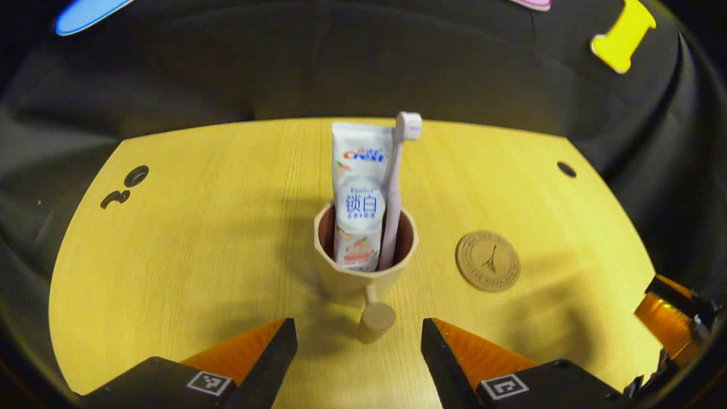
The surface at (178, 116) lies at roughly 0.333 m from the camera.
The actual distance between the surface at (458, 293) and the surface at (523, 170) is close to 0.292 m.
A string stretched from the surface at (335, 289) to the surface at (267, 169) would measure 0.228 m.
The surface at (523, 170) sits 0.393 m from the camera.
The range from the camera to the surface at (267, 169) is 0.344 m.
